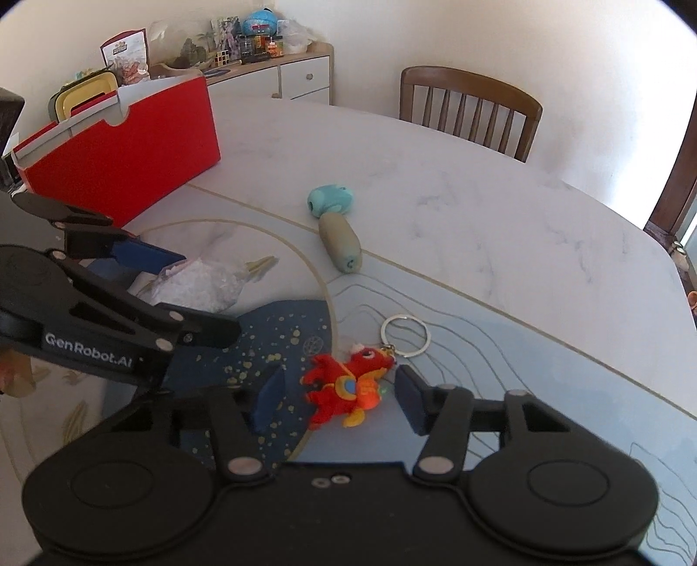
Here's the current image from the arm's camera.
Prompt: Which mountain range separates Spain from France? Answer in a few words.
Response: The Pyrenees

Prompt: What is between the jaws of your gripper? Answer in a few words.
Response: A small red toy keychain

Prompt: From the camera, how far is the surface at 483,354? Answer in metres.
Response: 0.181 m

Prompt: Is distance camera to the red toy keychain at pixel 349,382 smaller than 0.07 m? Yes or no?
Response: no

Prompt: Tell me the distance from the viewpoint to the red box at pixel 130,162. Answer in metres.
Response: 0.243 m

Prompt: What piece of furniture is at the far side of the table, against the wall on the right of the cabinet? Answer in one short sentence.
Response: A wooden chair is at the far side of the table.

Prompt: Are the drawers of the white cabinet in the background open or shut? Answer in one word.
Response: Shut

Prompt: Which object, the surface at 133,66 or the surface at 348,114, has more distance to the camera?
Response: the surface at 133,66

